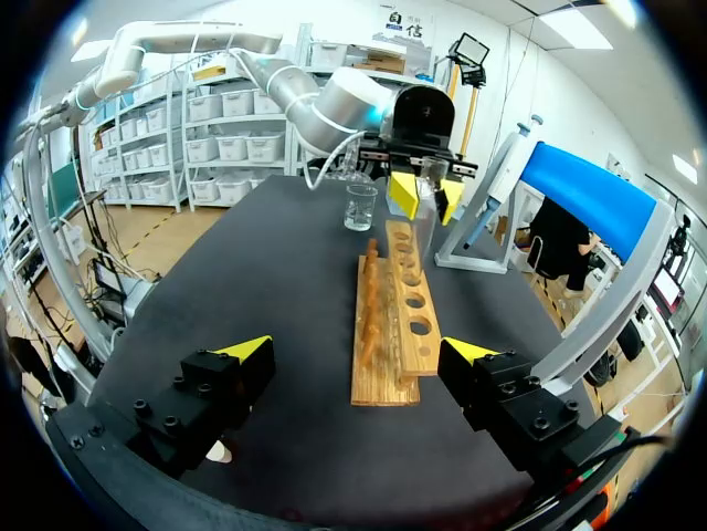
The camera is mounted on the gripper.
Q1. the depth at the point at (301, 319) (centimetres)? Round it. Number only.
A1. 28

Q2. the depth at the point at (348, 367) (centimetres)? Round it. Number only.
A2. 23

Q3. the depth at the point at (194, 243) (centimetres)? Round it. Number only.
A3. 37

Q4. the depth at the point at (224, 95) (centimetres)? Round it. Number only.
A4. 139

Q5. the depth at the point at (413, 101) (centimetres)? Round it. Number only.
A5. 20

Q6. the depth at the point at (252, 225) (centimetres)? Round it. Number only.
A6. 46

Q7. How far back from the lens is the point at (320, 396) (centimetres)? Round it. Number only.
A7. 20

